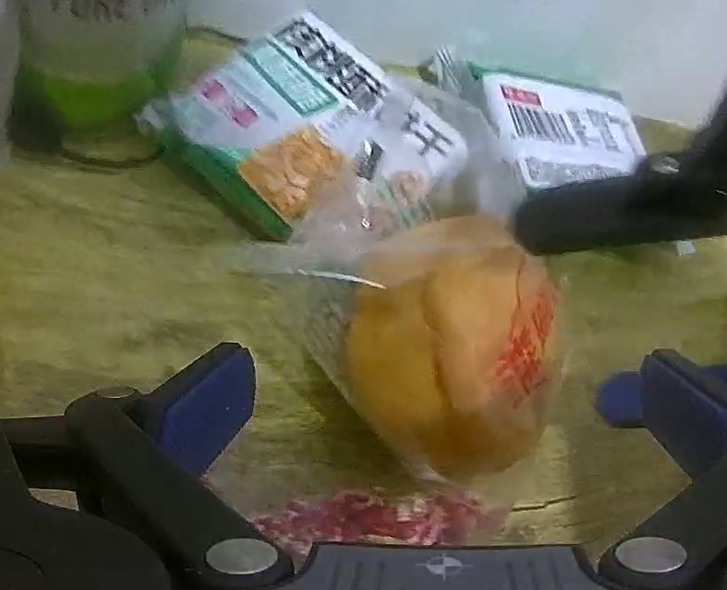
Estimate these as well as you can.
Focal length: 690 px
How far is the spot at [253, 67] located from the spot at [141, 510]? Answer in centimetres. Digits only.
17.2

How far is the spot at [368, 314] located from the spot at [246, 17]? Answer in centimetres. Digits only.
14.9

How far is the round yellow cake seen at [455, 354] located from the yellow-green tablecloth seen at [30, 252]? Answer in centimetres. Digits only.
13.2

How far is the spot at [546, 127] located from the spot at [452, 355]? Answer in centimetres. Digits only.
13.4

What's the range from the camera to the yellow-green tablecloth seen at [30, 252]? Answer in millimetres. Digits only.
197

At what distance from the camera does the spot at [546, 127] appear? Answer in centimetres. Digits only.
25.7

